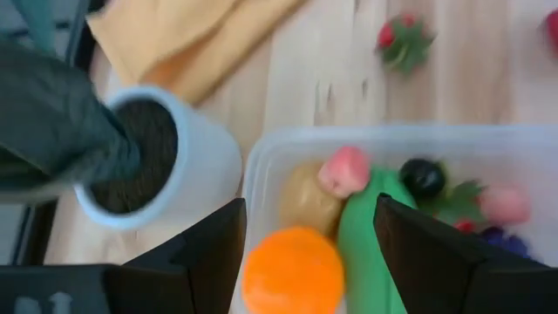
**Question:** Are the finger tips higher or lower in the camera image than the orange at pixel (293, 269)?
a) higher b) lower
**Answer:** a)

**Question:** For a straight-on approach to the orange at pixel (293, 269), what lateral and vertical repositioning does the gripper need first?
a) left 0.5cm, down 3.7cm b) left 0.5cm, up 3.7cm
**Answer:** a)

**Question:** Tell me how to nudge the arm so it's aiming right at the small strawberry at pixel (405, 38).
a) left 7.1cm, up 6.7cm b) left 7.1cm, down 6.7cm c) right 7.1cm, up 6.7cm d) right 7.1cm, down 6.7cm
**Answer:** c)

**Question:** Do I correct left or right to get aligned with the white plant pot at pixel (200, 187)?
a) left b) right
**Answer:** a)

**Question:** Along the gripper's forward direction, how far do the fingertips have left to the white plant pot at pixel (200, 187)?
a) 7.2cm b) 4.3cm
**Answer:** a)

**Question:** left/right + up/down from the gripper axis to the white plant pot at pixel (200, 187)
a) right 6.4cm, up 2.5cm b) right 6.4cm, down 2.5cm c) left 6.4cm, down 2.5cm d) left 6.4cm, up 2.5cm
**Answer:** c)

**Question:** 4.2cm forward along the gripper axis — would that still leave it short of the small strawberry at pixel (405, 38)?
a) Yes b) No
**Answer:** a)

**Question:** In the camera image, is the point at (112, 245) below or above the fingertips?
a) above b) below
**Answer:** b)

